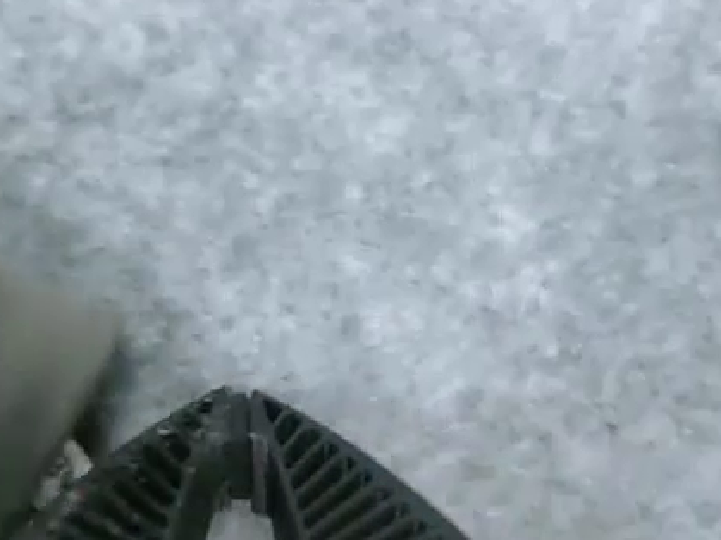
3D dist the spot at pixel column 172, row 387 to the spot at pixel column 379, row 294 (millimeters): 35
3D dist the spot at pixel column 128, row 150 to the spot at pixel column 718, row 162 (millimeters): 94
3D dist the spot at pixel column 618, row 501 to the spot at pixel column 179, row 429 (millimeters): 79
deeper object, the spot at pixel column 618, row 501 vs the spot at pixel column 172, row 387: spot at pixel column 618, row 501
